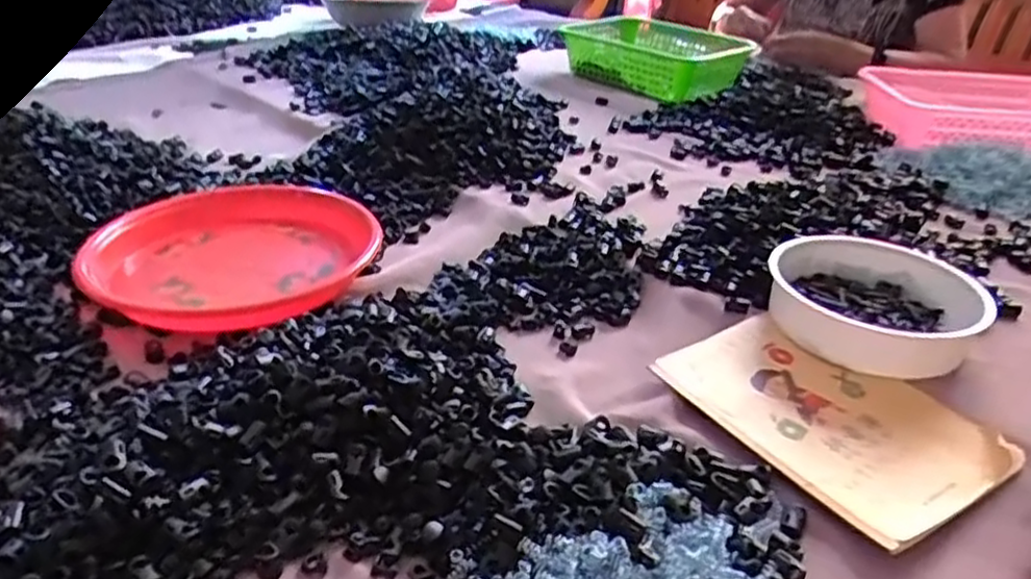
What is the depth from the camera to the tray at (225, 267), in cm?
67.4
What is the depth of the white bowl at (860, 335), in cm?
60.7
